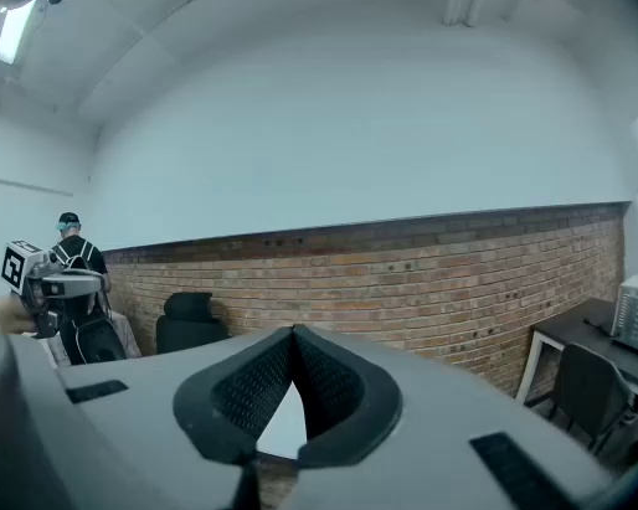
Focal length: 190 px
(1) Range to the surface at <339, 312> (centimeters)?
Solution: 98.6 centimeters
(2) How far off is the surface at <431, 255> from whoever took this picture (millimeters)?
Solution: 899 millimeters
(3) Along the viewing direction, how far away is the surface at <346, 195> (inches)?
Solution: 31.8 inches
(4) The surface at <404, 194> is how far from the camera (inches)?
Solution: 30.3 inches
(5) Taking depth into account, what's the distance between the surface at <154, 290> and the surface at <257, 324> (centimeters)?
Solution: 100.6 centimeters
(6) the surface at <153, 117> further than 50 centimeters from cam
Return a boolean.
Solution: true
